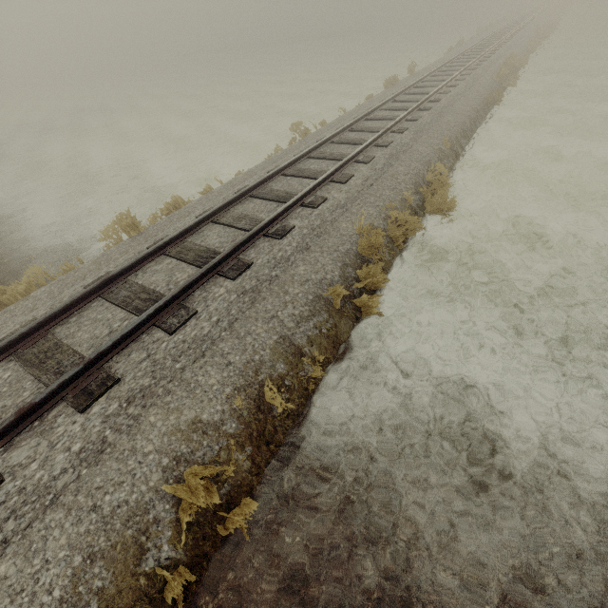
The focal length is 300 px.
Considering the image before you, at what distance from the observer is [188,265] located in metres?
5.84

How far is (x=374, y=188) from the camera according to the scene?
25.2 feet

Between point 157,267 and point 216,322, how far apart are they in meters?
2.17

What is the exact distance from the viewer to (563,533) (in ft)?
10.00

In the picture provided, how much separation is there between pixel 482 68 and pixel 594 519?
21468mm

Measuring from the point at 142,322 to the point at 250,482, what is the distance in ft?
9.00

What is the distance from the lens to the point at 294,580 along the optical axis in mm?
2965

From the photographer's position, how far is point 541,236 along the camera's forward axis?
702 centimetres

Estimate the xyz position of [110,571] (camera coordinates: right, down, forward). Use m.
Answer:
(-1.77, 2.44, 2.78)

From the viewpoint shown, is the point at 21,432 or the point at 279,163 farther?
the point at 279,163

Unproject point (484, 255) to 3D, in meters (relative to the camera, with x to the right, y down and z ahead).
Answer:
(3.98, -1.08, 6.68)

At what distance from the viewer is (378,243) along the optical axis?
5.54m

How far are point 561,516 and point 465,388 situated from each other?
5.22ft

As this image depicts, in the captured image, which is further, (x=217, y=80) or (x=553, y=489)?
(x=217, y=80)

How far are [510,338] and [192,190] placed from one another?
35.7 ft

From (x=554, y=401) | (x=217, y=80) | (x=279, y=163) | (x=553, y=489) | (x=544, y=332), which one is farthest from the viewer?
(x=217, y=80)

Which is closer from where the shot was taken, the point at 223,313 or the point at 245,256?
the point at 223,313

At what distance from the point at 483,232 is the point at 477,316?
10.3 feet

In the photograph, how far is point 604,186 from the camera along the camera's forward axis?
851 cm

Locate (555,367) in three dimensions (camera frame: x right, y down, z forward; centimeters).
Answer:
(368, 92, 445)

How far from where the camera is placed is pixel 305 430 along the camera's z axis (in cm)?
407

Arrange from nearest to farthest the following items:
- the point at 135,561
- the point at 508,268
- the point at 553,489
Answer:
the point at 135,561 → the point at 553,489 → the point at 508,268

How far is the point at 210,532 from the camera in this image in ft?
10.5
